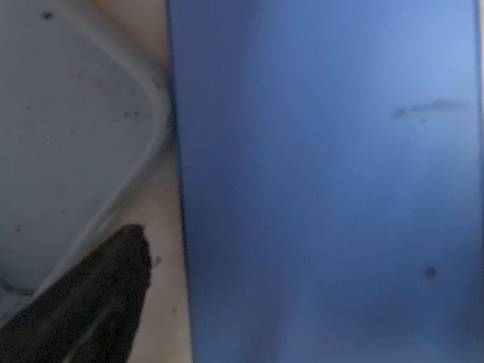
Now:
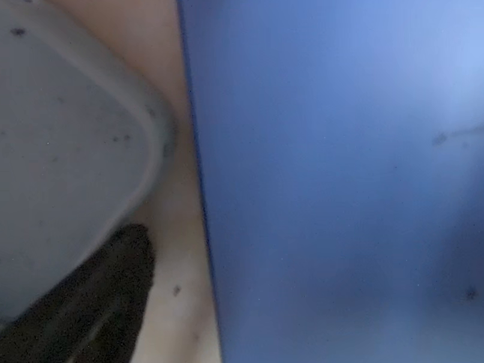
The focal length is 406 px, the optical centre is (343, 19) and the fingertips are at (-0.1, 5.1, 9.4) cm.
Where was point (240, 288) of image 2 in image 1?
[212, 261]
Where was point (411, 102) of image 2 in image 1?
[372, 78]
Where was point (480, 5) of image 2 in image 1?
out of view
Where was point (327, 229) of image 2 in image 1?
[295, 203]
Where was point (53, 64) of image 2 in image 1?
[72, 43]
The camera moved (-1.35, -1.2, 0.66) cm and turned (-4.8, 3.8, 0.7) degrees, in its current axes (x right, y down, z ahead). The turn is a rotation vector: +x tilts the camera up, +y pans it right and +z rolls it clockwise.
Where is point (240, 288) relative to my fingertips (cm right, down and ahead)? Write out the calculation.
Same point in image 1: (212, 261)
Lens distortion: small
Without the rotation = (212, 261) rotated by (4.8, -3.8, -0.7) degrees = (191, 224)
Disparity in y = 224 - 288 = -64 px
Pixels from centre = 224 - 19 = 205 px
Depth = (focal length × move down - pixels from centre × move ahead) / disparity = (406 × (-1.2) - 205 × 0.66) / (-64) = (-487.2 - 135.3) / (-64) = -622.5 / (-64) = 9.7 cm
Right of the camera ≈ -2.5 cm
Down from the camera ≈ 6.1 cm
Offset = (right, down, depth) - fingertips = (-2.5, 6.1, 9.7) - (-0.1, 5.1, 9.4) = (-2.4, 1.0, 0.3) cm
Would closing now pinch that exact spot? maybe
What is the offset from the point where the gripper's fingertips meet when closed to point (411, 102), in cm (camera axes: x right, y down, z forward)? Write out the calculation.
Same point in image 1: (372, 78)
Lens distortion: small
Without the rotation = (372, 78) rotated by (4.8, -3.8, -0.7) degrees = (345, 43)
Disparity in x = 345 - 411 = -66 px
Pixels from centre = 345 - 343 = 2 px
Depth = (focal length × move right - pixels from centre × move ahead) / disparity = (406 × (-1.35) - 2 × 0.66) / (-66) = (-548.1 - 1.32) / (-66) = -549.42 / (-66) = 8.3 cm
Right of the camera = (x - centre x) × depth / focal length = (411 - 343) × 8.3 / 406 = 1.4 cm
Down from the camera = (y - centre y) × depth / focal length = (102 - 19) × 8.3 / 406 = 1.7 cm
Offset = (right, down, depth) - fingertips = (1.4, 1.7, 8.3) - (-0.1, 5.1, 9.4) = (1.5, -3.4, -1.1) cm
Would closing now pinch that exact spot? no
